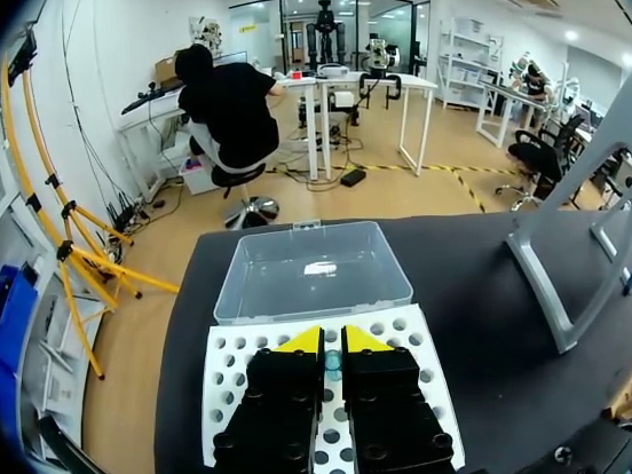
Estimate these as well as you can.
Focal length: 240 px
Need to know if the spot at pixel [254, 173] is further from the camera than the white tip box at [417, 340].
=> Yes
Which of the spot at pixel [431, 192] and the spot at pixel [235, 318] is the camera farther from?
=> spot at pixel [431, 192]
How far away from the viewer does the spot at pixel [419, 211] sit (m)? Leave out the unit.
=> 1.45
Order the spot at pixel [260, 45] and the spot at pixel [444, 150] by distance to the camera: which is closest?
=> spot at pixel [444, 150]
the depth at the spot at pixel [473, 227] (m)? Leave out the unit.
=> 0.27
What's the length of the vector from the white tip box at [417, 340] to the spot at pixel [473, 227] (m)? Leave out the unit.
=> 0.22
